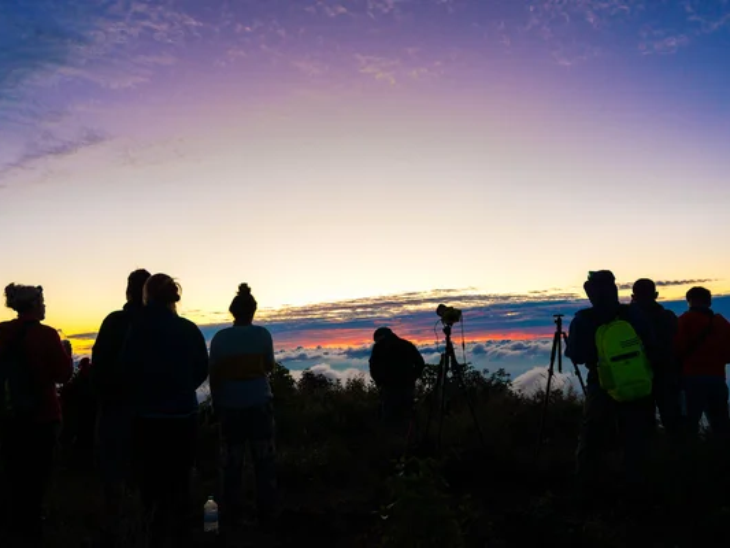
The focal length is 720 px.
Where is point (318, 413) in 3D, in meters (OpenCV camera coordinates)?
(-0.89, 2.66, 13.69)

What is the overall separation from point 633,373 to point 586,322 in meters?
0.67

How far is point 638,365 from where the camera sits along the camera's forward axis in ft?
22.8

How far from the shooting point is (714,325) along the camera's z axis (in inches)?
339

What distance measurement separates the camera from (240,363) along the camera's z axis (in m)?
6.61

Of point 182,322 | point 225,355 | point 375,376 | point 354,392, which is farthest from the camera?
point 354,392

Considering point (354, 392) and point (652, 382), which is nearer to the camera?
point (652, 382)

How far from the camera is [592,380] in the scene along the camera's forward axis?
7.29 m

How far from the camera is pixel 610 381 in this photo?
700 cm

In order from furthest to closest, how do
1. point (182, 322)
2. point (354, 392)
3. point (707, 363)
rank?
point (354, 392), point (707, 363), point (182, 322)

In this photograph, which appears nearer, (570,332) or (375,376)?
(570,332)

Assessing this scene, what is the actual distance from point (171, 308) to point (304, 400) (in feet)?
31.6

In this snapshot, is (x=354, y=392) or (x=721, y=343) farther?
(x=354, y=392)

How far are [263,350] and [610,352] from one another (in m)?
3.34

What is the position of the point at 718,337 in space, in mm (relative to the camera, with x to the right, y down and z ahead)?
(4207, 758, 8569)

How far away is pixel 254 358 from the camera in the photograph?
6638 millimetres

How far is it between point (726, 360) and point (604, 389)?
2.46 metres

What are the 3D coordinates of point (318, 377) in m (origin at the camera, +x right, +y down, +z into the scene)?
(-1.21, 2.69, 18.58)

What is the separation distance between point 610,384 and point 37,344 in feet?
17.0

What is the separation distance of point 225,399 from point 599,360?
144 inches

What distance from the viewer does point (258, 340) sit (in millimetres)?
6673

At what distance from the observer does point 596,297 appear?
732 cm

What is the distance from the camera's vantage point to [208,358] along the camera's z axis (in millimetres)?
6134
